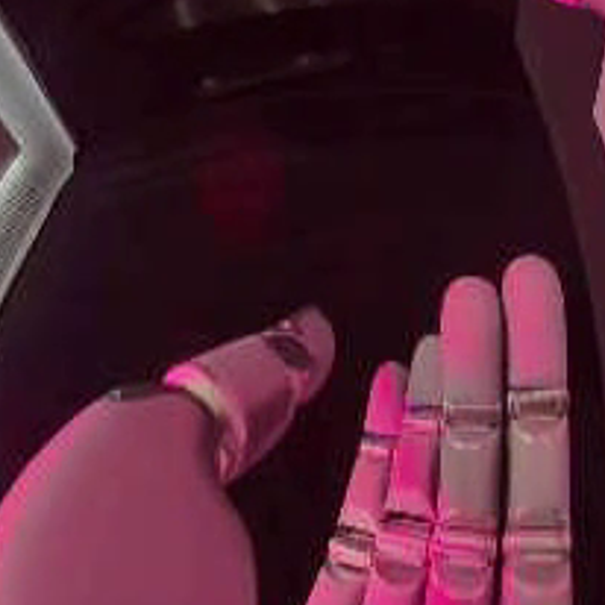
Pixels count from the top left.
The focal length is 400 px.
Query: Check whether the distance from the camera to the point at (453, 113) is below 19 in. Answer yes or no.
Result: no
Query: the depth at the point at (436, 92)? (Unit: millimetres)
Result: 994 mm
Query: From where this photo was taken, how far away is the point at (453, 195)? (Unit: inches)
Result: 30.9 in
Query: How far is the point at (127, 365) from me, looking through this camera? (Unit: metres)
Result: 0.785 m
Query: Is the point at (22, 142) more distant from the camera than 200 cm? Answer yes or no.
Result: no
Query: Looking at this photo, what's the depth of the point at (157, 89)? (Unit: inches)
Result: 53.0 in
